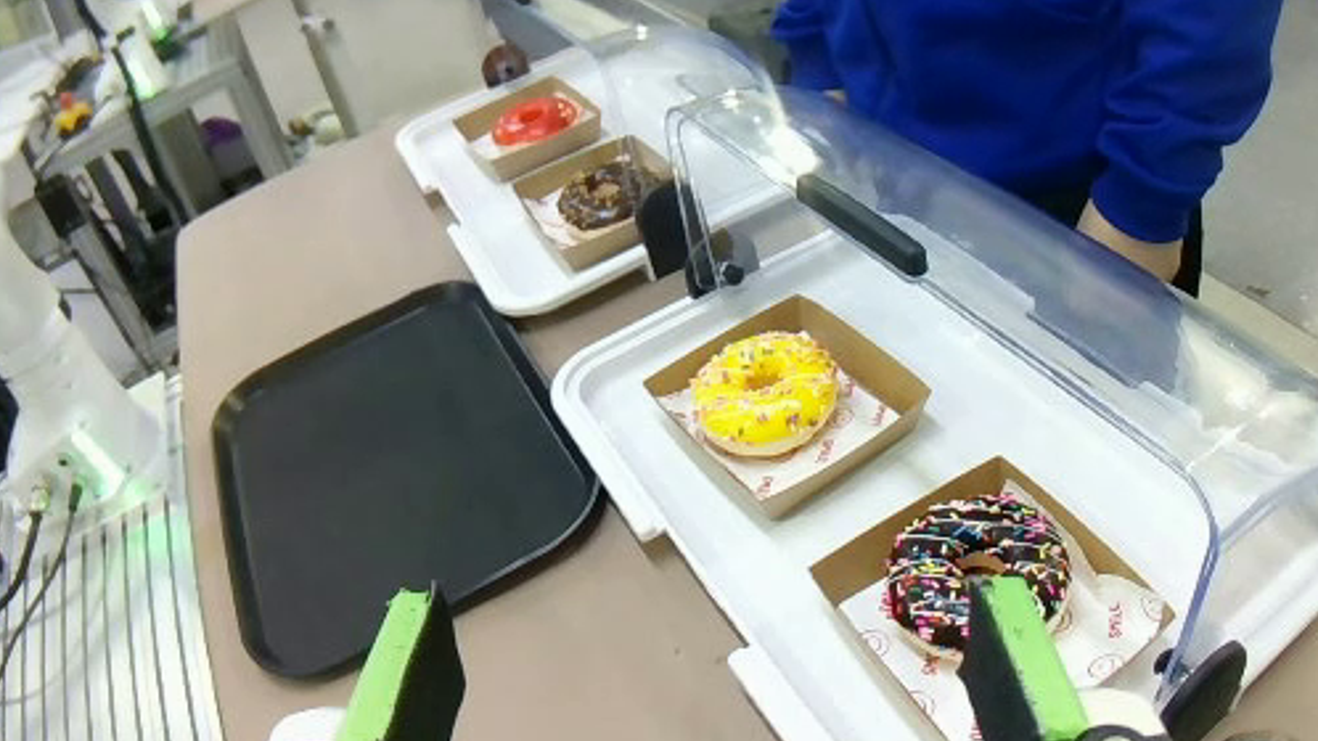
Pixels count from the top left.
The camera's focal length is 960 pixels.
(1) Find the depth of the sprinkled chocolate donut at 1001,535. Report lengths in inches. Roughly is fine.
Solution: 18
(2) Estimate the distance that separates the shallow brown cardboard box at 861,361 and the sprinkled chocolate donut at 1001,535. Report lengths in inches. Roughly is fine.
Solution: 7
(3) I'd like to know the width of the yellow donut at 766,390. Report lengths in inches. Roughly is fine.
Solution: 4
(4) How much distance separates the camera from the yellow donut at 766,390 (inches)? Roughly is fine.
Solution: 23
